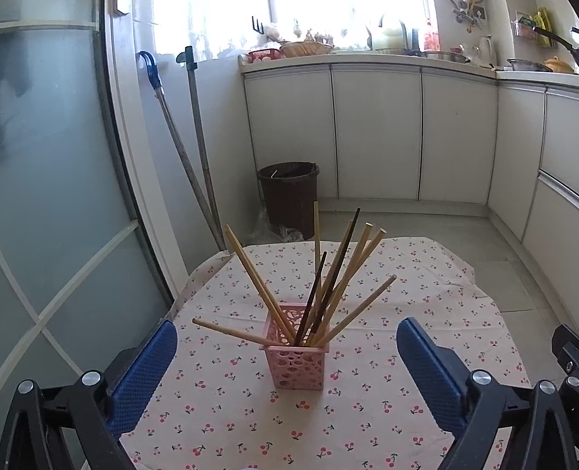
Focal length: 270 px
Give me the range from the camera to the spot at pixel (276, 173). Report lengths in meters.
about 1.195 meters
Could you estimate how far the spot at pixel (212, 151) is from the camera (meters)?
about 0.895 meters
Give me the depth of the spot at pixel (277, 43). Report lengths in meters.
about 1.148 meters
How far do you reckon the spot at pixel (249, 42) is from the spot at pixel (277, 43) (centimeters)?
about 14.6 centimeters
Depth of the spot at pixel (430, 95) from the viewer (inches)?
about 37.7 inches
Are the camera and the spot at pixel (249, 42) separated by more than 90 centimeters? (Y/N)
Y
